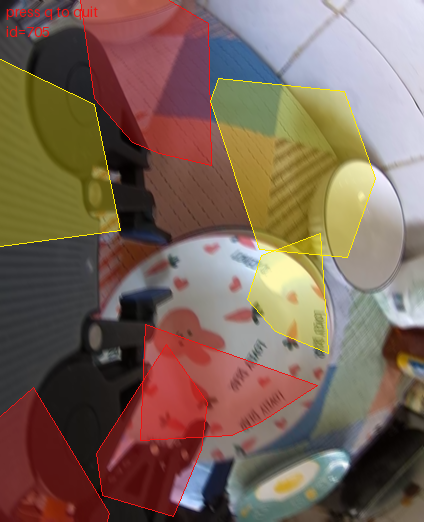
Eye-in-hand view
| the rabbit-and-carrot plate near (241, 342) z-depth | 19.5 cm |
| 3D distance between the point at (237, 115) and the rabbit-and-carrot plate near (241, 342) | 21.4 cm |
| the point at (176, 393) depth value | 17.6 cm |
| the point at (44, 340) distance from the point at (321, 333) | 20.0 cm |
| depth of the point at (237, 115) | 21.0 cm |
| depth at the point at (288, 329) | 19.7 cm |
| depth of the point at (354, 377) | 27.3 cm |
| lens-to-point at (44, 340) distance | 4.0 cm |
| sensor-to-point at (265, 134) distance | 21.8 cm |
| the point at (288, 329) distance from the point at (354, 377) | 17.8 cm |
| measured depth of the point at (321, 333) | 19.2 cm |
